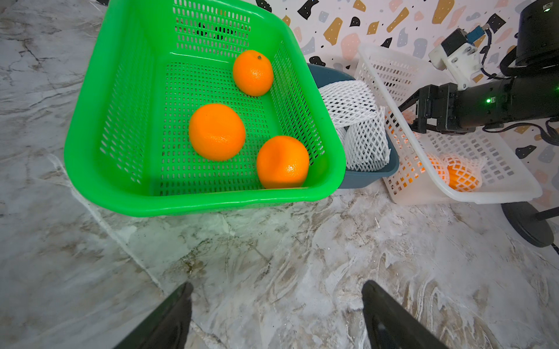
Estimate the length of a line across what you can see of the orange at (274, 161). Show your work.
Physical span: about 6.9 cm
Edge pixels: (256, 163), (309, 160)
Apparent span = sqrt((309 - 256)^2 + (163 - 160)^2) = 53 px
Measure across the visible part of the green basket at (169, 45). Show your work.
Physical span: about 25.9 cm
Edge pixels: (75, 108), (325, 108)
Apparent span = 325 - 75 = 250 px
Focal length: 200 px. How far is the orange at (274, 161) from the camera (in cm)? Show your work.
Depth = focal length * physical span / apparent span = 200 * 6.9 / 53 = 26.0 cm
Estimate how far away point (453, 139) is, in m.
0.433
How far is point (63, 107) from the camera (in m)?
0.264
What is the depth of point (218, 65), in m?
0.387
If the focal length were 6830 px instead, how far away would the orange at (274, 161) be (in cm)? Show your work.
Depth = focal length * physical span / apparent span = 6830 * 6.9 / 53 = 889.2 cm
